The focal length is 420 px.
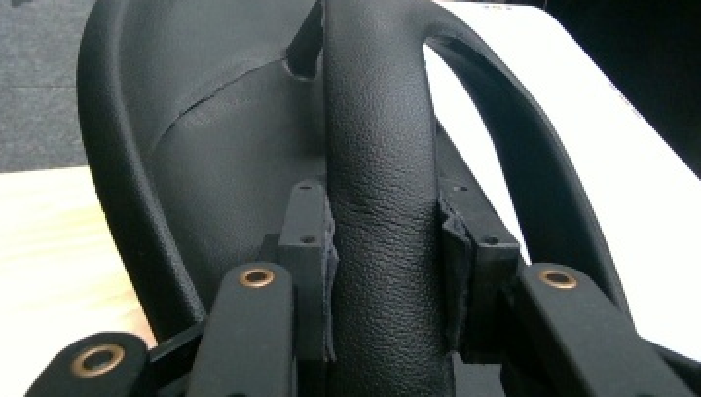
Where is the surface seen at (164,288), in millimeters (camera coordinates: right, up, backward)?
(-44, -21, -97)

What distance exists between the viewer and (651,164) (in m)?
0.29

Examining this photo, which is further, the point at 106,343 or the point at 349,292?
the point at 349,292

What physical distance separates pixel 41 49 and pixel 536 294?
1388 mm

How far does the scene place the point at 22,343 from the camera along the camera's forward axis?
0.24m

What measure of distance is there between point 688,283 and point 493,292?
220 millimetres

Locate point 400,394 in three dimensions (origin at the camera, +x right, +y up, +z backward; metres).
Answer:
(0.009, -0.038, -0.081)

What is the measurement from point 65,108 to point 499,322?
1.23m

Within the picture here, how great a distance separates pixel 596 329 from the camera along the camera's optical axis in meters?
0.06

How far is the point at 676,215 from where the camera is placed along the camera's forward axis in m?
0.26

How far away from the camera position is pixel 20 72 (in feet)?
3.38

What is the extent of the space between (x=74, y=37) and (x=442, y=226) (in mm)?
1391

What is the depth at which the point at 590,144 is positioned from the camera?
274 mm

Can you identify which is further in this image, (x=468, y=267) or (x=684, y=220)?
(x=684, y=220)

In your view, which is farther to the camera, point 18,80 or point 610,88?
point 18,80

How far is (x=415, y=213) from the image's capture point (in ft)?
0.31

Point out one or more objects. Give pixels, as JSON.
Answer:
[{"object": "black slipper", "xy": [217, 148]}]

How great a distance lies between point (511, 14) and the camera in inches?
13.83
